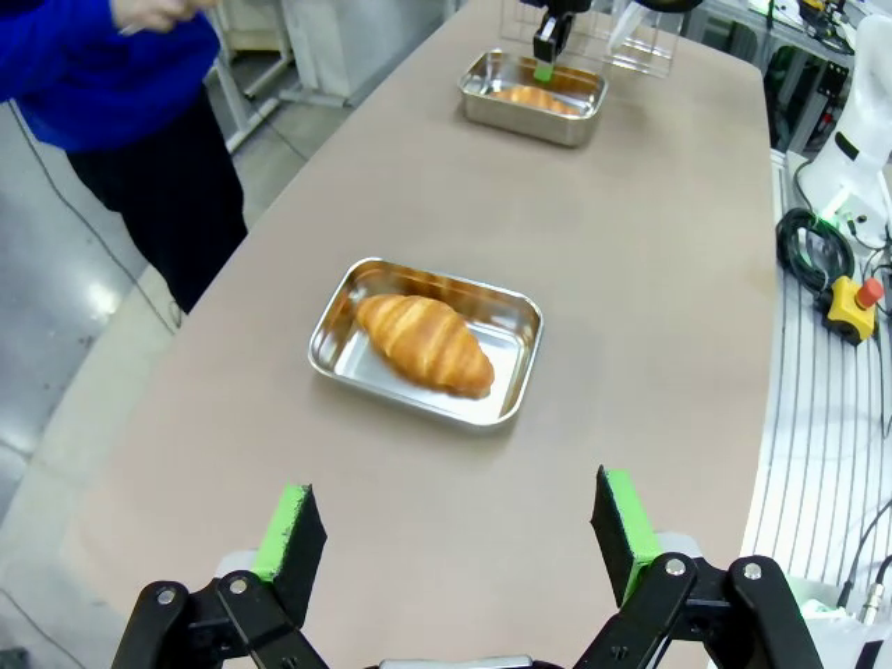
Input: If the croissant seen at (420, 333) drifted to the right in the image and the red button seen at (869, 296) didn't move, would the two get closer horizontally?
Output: yes
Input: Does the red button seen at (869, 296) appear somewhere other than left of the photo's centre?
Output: yes
